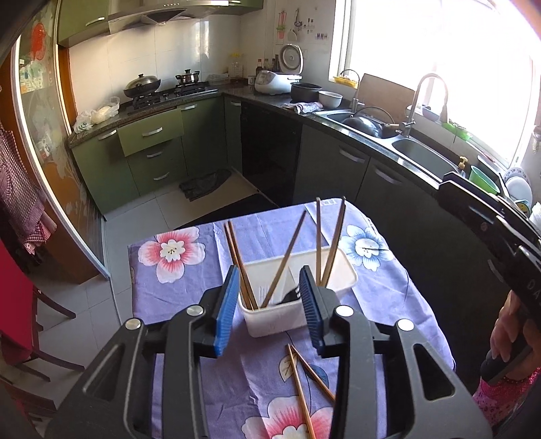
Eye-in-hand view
Between pixel (288, 187) and pixel (231, 77), the lens is nearest to pixel (288, 187).
The nearer to the camera, of pixel (118, 257) and pixel (320, 144), is pixel (320, 144).
distance from pixel (118, 257) to pixel (320, 144) is roughly 4.9 feet
The distance between the camera and pixel (106, 258) comes out to 3.7 feet.
The camera is separated from pixel (353, 107) by 3.5 feet.
The range from the camera to pixel (180, 180) is 5.7 feet.
Going straight from pixel (231, 77) to pixel (106, 258) covers 6.7 feet.
Measured point to point, pixel (288, 187) and pixel (180, 180) are 3.3 feet apart.
